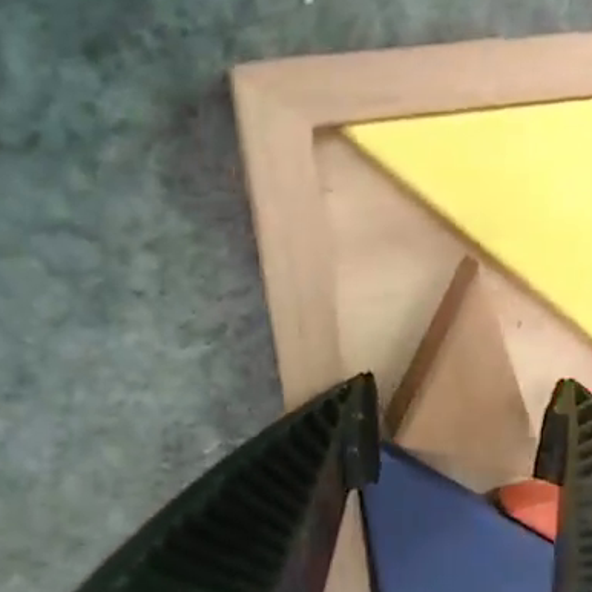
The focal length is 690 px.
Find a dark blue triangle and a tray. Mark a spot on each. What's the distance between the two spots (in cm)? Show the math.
Dark blue triangle: pixel (445, 551), depth ≈ 13.9 cm
Tray: pixel (273, 229), depth ≈ 11.1 cm
Offset in the image plane ≈ 6.9 cm
Depth offset = 13.9 - 11.1 = 2.8 cm
Straight-line distance = sqrt(offset in the image plane^2 + depth offset^2) = sqrt(6.9^2 + 2.8^2) = 7.4 cm
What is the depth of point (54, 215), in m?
0.11
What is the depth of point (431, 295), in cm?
13.0
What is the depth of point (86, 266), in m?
0.11
